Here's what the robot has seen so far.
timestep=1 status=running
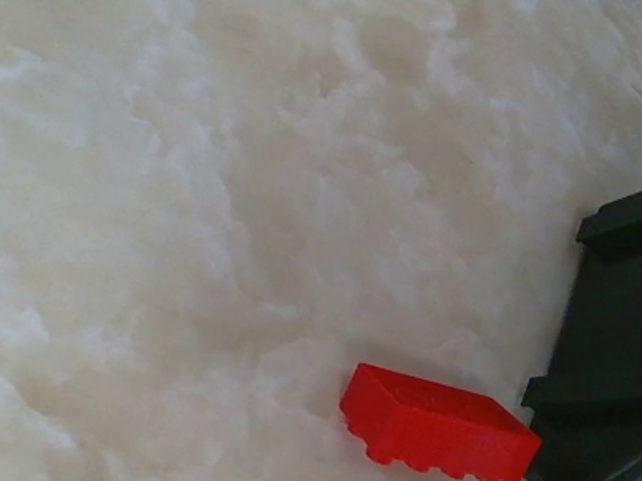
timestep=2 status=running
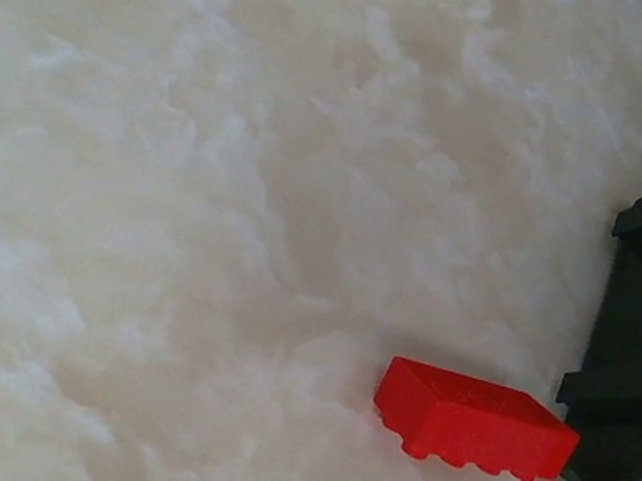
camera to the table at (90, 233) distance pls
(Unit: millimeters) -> 200mm
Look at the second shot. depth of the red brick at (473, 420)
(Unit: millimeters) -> 209mm
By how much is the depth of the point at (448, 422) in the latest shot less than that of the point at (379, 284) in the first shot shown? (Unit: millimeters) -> 53mm
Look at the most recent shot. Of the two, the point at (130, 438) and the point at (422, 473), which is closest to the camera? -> the point at (130, 438)
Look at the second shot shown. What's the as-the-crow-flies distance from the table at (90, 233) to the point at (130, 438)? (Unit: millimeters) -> 65mm
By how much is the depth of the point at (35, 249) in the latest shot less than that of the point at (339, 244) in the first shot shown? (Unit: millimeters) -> 64mm
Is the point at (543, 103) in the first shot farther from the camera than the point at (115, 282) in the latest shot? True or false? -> true
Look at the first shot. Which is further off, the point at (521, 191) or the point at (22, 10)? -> the point at (521, 191)
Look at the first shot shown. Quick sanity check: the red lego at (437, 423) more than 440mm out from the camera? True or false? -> false
